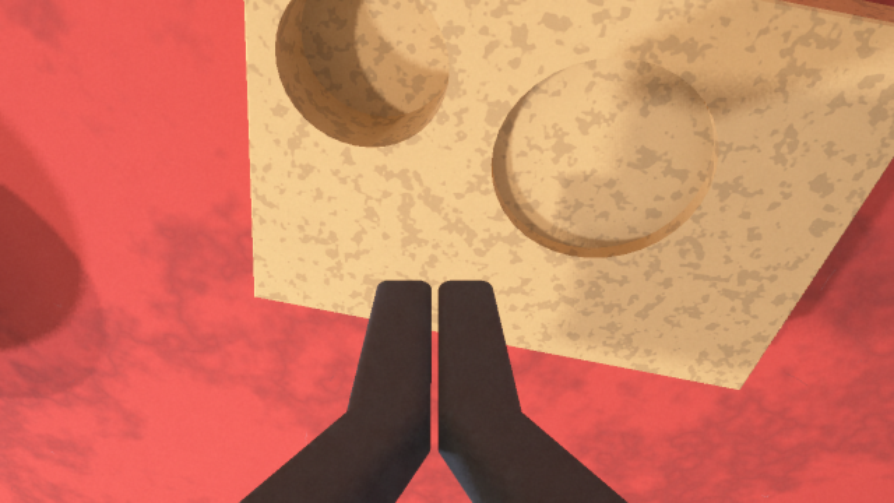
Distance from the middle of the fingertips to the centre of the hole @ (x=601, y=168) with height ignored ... 29 mm
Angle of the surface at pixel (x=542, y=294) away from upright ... 90°
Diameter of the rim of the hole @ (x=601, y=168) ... 42 mm
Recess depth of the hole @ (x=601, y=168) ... 4 mm
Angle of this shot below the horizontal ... 55°
